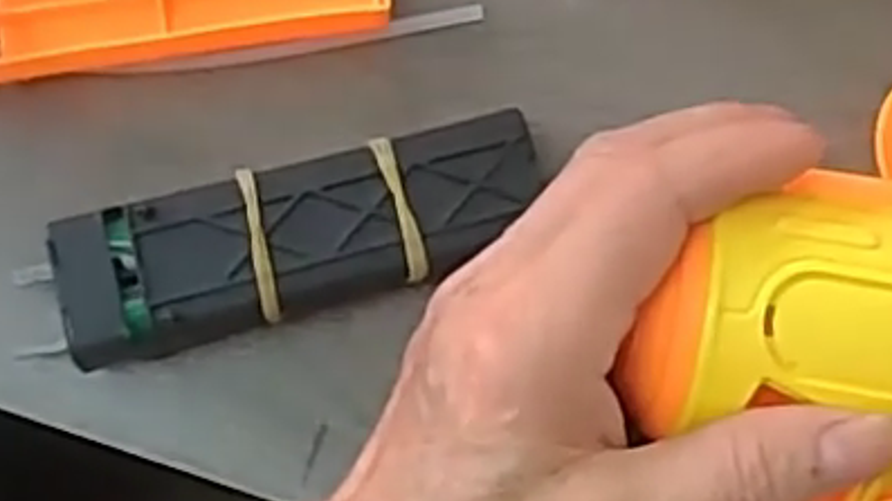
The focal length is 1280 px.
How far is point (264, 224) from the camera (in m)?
0.276
